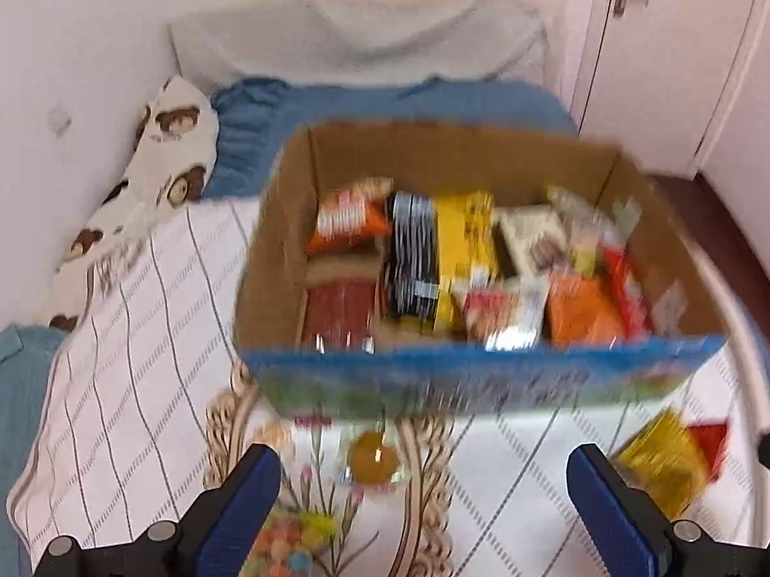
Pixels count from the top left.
Q: To shift a zoomed-in viewing window from the yellow packet at (664, 467) over to the orange sweet, would the window move left or right? Format: JSON
A: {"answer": "left"}
Q: In a left-right flipped copy of this picture, which side would the orange sweet be on relative to the yellow packet at (664, 467), right or left? Format: JSON
A: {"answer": "right"}
Q: Which half of the photo should I crop off to remove the red packet at (709, 436), right or left? Format: JSON
A: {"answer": "right"}
